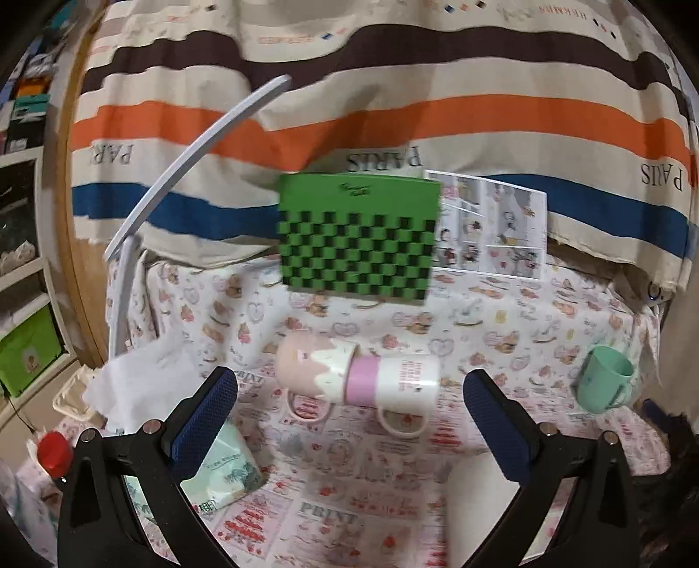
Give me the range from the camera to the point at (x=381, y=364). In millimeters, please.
305 millimeters.
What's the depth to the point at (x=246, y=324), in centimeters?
37.1 centimeters.
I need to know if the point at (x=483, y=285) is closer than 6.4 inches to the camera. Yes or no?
No.
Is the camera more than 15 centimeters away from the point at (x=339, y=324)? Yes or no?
Yes.
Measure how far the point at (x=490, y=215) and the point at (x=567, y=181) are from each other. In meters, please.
0.161 meters.
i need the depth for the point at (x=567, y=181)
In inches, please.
11.9 inches.
